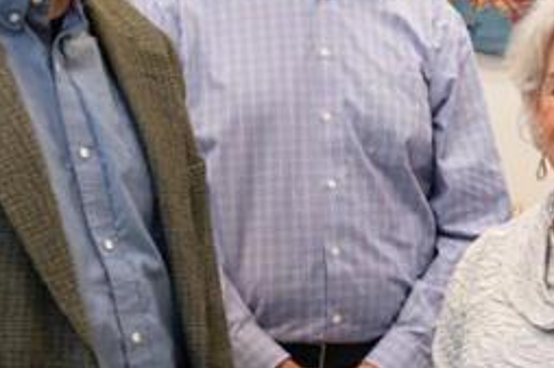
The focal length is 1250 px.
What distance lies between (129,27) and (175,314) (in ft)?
1.07

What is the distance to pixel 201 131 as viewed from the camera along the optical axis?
175cm

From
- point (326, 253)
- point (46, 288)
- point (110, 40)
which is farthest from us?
point (326, 253)

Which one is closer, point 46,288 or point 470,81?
point 46,288

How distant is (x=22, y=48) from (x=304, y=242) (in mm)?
636

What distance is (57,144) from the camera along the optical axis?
1.18 metres

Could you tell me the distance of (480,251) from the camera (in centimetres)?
151

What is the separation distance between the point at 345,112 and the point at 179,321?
22.5 inches

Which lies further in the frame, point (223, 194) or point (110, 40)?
point (223, 194)

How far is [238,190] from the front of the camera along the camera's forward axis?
174 centimetres

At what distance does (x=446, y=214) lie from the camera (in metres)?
1.79

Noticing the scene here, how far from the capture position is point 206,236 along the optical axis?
140 cm

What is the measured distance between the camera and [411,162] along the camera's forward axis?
178cm

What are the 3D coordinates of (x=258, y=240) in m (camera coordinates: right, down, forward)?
(-0.03, 0.08, 1.74)

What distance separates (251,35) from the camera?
1781 millimetres

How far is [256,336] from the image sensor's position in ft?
5.53

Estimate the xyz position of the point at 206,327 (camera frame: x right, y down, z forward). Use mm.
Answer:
(-72, 147, 1294)

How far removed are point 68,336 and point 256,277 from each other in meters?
0.64

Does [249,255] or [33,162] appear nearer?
[33,162]

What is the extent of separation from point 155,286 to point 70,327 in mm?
154

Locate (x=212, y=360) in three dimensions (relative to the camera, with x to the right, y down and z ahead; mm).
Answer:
(-69, 191, 1368)

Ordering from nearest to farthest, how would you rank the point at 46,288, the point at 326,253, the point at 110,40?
1. the point at 46,288
2. the point at 110,40
3. the point at 326,253

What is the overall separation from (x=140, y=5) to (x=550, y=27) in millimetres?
671
